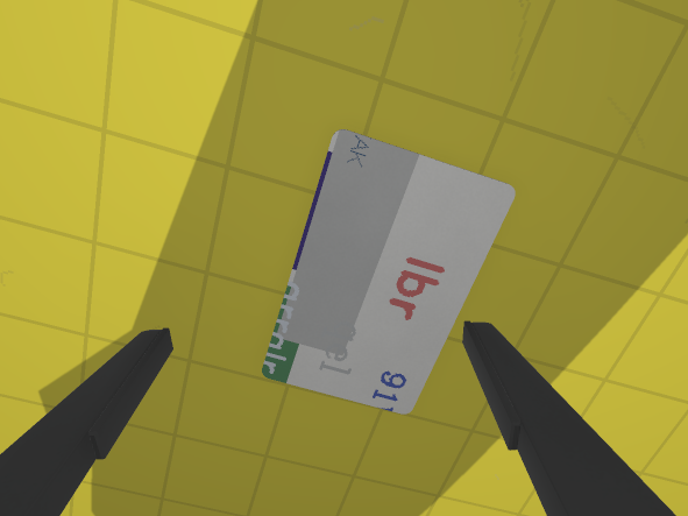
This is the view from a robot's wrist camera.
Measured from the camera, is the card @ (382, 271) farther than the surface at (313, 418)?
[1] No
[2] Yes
[1]
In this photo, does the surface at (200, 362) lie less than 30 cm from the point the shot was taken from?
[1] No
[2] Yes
[2]
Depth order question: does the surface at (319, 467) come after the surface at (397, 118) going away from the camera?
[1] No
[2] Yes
[2]
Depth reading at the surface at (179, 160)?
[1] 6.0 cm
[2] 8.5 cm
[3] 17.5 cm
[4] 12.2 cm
[4]
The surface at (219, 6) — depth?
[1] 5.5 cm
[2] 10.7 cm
[2]
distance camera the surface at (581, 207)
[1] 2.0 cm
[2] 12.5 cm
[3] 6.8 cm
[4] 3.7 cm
[2]
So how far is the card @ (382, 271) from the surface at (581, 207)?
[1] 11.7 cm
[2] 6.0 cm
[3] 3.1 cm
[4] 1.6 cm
[2]
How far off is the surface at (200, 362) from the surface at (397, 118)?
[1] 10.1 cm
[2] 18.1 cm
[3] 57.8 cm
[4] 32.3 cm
[1]
